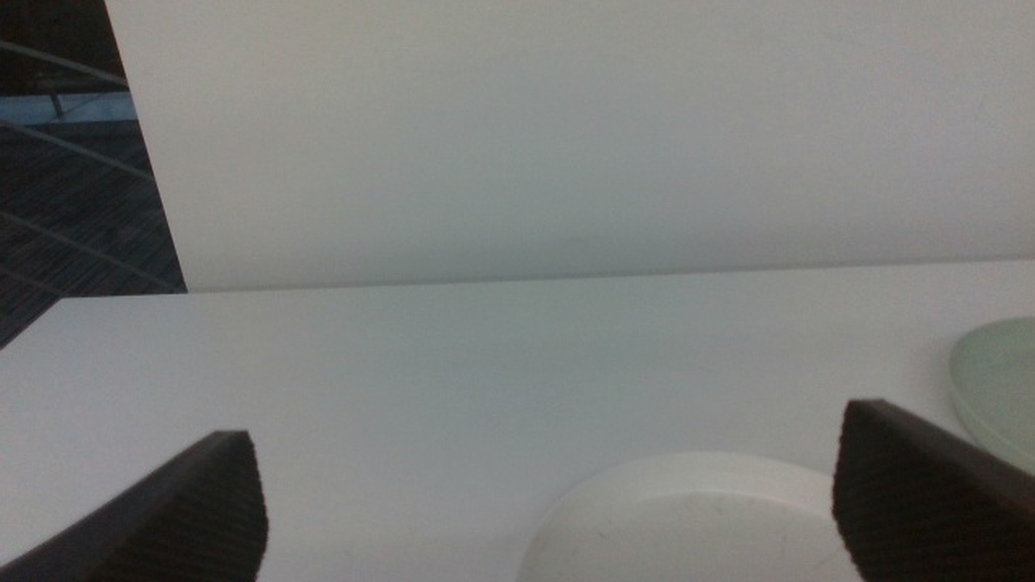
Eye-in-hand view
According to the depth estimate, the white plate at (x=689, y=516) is 14 inches from the camera.
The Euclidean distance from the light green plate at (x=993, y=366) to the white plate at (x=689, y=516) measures 10 inches.
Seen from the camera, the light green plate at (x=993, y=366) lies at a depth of 18 inches.
